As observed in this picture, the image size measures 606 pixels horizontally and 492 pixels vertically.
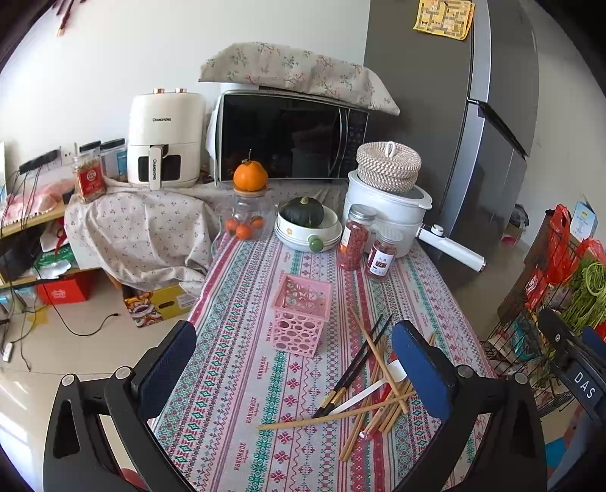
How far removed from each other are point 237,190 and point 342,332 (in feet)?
1.316

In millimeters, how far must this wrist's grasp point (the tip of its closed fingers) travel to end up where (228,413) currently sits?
230

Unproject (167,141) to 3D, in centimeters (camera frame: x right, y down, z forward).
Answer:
(-35.2, -31.2, 50.9)

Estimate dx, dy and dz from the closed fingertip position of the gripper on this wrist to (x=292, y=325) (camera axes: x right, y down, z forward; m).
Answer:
(-0.005, 0.062, 0.181)

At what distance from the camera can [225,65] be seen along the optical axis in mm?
380

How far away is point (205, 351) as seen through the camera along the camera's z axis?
32.7cm

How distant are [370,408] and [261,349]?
0.194 metres

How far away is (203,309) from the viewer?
1.300 feet

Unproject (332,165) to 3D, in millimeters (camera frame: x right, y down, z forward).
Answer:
(117, -292, 710)

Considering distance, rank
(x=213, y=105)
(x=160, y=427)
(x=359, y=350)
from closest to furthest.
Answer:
(x=160, y=427) → (x=359, y=350) → (x=213, y=105)

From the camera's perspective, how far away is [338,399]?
284mm

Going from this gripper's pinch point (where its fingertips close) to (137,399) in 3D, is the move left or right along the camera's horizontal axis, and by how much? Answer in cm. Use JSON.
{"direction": "left", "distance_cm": 5.3}

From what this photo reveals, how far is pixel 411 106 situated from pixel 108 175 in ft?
3.494

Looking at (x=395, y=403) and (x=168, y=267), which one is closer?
(x=395, y=403)

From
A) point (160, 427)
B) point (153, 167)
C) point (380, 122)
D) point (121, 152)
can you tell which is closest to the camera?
point (160, 427)

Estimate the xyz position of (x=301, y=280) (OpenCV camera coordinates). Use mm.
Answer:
(8, 39, 355)

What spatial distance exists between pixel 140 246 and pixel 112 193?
0.191 metres

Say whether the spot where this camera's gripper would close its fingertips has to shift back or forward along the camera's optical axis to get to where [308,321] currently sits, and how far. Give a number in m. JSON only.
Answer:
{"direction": "forward", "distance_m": 0.172}

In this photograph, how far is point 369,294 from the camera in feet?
1.600

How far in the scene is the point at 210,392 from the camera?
0.270m

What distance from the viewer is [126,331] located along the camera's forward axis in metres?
0.619

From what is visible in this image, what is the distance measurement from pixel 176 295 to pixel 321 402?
59.7cm

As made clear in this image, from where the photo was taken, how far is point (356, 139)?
0.675 m

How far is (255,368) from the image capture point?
0.318 meters

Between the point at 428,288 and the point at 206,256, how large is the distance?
63.7 cm

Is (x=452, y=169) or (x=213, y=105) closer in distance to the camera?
(x=452, y=169)

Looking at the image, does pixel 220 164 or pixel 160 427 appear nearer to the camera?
pixel 160 427
